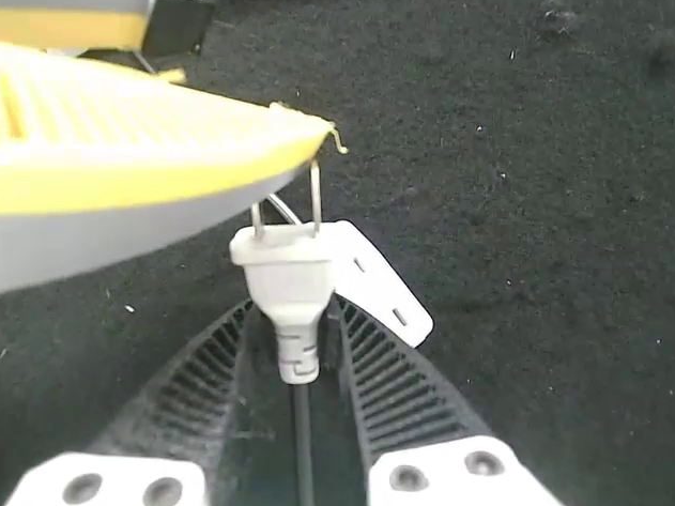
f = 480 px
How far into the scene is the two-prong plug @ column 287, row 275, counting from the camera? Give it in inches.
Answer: 4.3
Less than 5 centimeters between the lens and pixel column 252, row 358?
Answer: No
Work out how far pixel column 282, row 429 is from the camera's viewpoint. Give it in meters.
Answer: 0.160
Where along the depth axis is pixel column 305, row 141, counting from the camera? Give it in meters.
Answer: 0.087
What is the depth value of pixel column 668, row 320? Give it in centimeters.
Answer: 18.8
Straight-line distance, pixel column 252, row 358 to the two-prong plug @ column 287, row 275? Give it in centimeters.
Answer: 2.0
